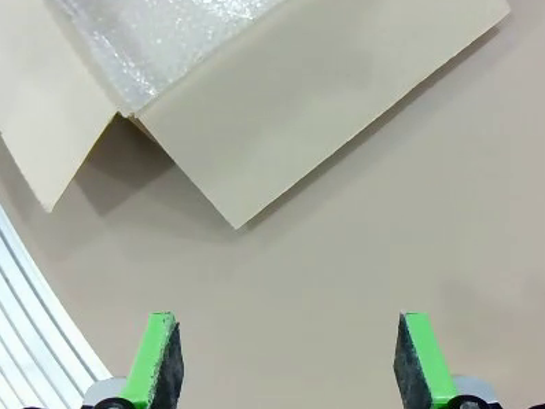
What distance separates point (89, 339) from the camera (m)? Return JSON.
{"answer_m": 0.437}

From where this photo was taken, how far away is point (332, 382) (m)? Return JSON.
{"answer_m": 0.409}

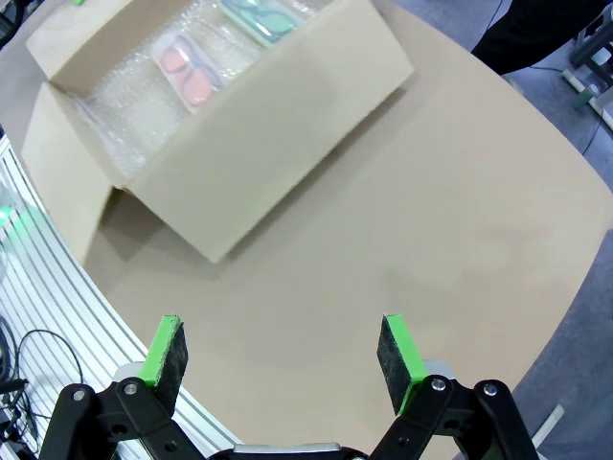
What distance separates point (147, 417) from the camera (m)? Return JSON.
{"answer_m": 0.076}

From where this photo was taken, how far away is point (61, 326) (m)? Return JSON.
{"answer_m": 0.548}

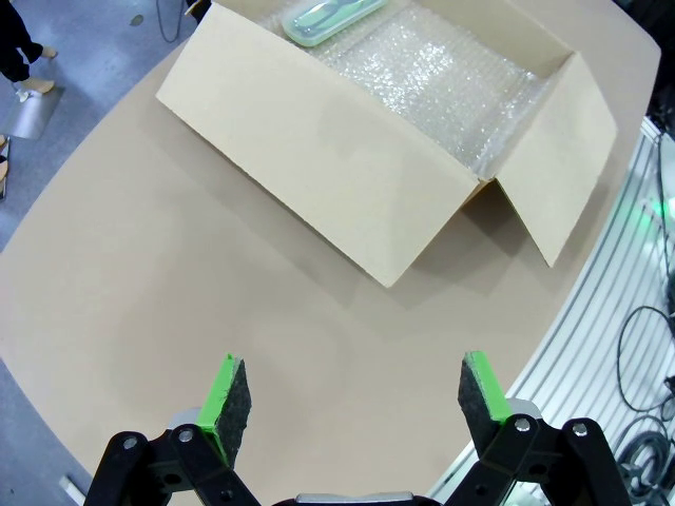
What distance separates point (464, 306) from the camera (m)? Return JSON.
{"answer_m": 0.392}

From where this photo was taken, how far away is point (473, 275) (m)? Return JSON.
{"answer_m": 0.399}

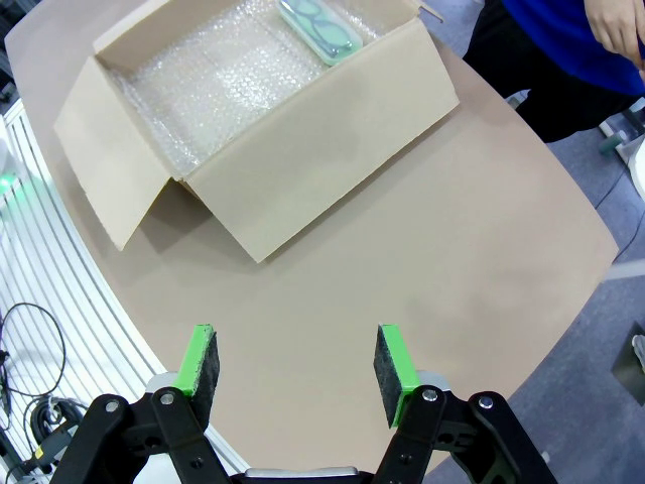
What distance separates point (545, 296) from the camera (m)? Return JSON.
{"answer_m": 0.426}

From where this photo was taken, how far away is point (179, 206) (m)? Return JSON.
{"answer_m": 0.443}

